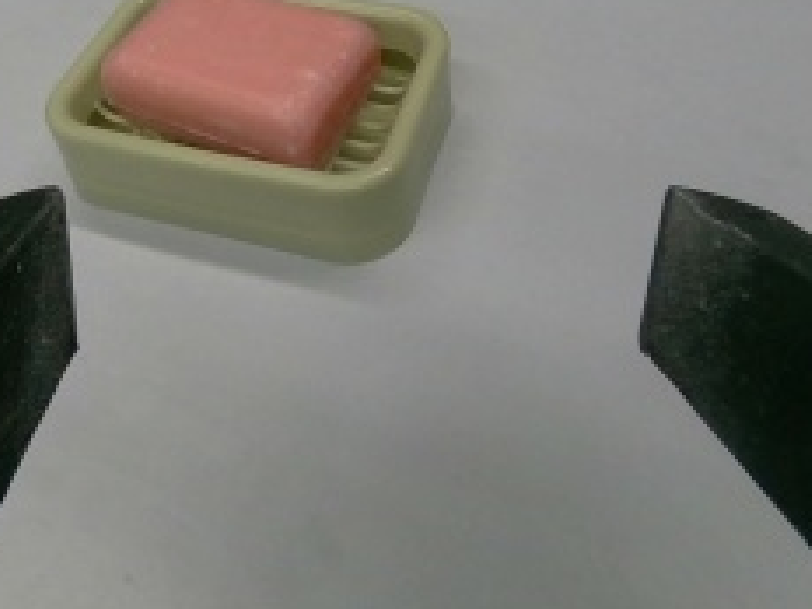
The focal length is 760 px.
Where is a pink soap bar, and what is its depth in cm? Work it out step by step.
Location: (239, 71)
Endpoints: (122, 45), (360, 101)
Span in pixels = sqrt((360 - 122)^2 + (101 - 45)^2) = 244 px
Real span ≈ 7.8 cm
Distance from the camera = focal length * real span / span in pixels = 760 * 7.8 / 244 = 24.3 cm
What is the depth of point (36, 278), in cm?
8.8
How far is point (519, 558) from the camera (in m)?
0.176
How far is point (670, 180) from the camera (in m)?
0.237
